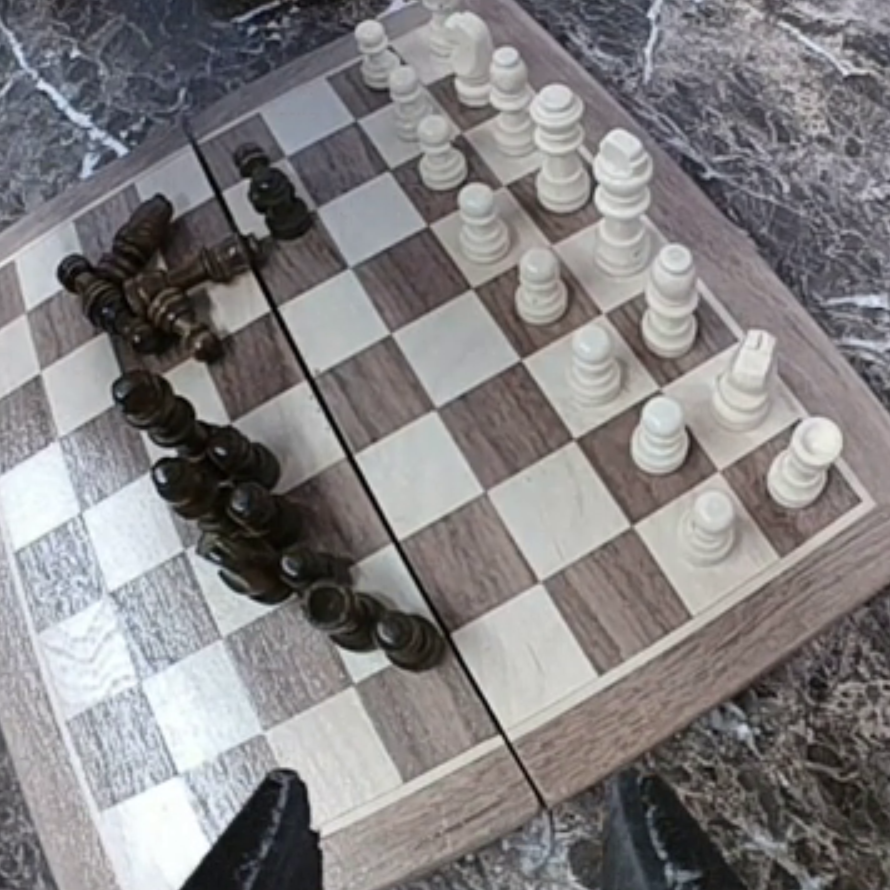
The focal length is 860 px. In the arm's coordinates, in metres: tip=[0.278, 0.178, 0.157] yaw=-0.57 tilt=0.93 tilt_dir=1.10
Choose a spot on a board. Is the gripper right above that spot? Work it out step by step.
Board: pixel (488, 503)
Where the gripper would land: (527, 797)
Error right in the image ~ -0.008 m
Error up in the image ~ 0.081 m
Image right, in the arm's axes = (cos(yaw), sin(yaw)) = (cos(-0.57), sin(-0.57)) = (0.842, -0.540)
Image up, in the arm's axes = (-sin(yaw), cos(yaw)) = (0.540, 0.842)
Move = error right * image right + error up * image up = -0.008 * (0.842, -0.540) + 0.081 * (0.540, 0.842) = (0.037, 0.073) m
New position = tip + move = (0.278, 0.178) + (0.037, 0.073) = (0.315, 0.251) m
Distance to move = sqrt(0.037**2 + 0.073**2) = 0.082 m
Lined up (within 0.02 m)? 0.082 >= 0.02, so no
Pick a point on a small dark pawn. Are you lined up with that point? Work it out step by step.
Small dark pawn: pixel (306, 571)
Where the gripper would land: (527, 797)
Error right in the image ~ -0.053 m
Error up in the image ~ 0.056 m
Image right, in the arm's axes = (cos(yaw), sin(yaw)) = (cos(-0.57), sin(-0.57)) = (0.842, -0.540)
Image up, in the arm's axes = (-sin(yaw), cos(yaw)) = (0.540, 0.842)
Move = error right * image right + error up * image up = -0.053 * (0.842, -0.540) + 0.056 * (0.540, 0.842) = (-0.014, 0.076) m
New position = tip + move = (0.278, 0.178) + (-0.014, 0.076) = (0.264, 0.254) m
Distance to move = sqrt((-0.014)**2 + 0.076**2) = 0.077 m
Lined up (within 0.02 m)? 0.077 >= 0.02, so no
